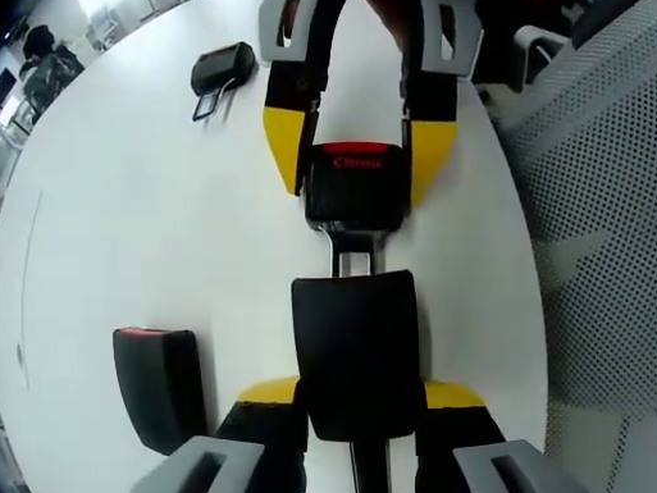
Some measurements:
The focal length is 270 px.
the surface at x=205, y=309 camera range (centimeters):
14.2
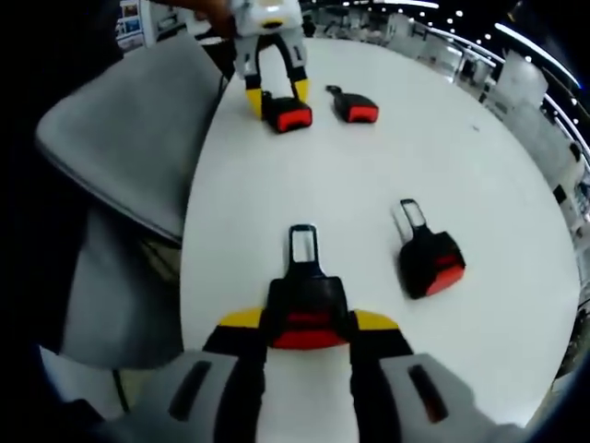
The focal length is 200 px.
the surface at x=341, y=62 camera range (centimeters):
48.0
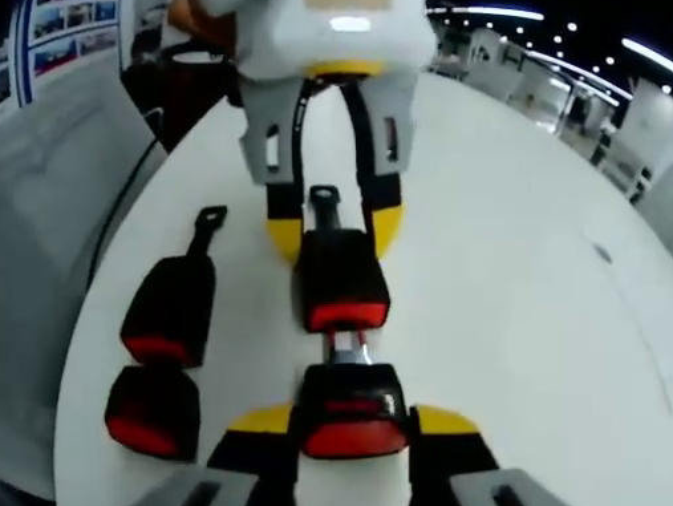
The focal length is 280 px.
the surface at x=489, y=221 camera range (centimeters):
27.7
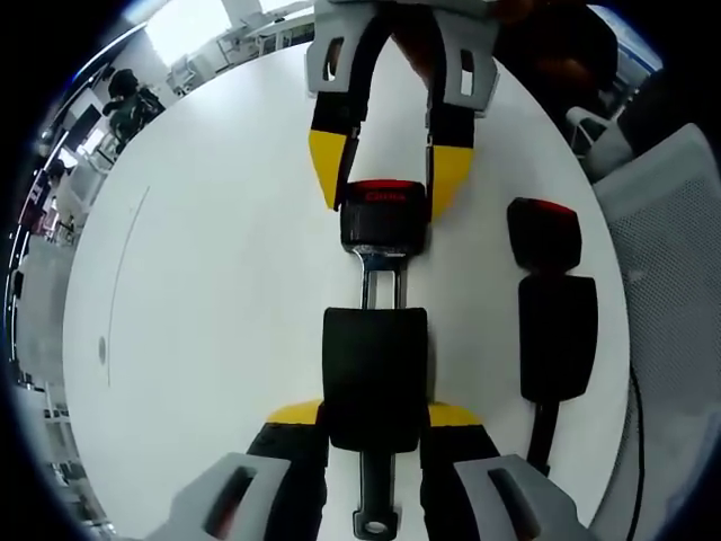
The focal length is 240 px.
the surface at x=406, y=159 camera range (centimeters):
16.7
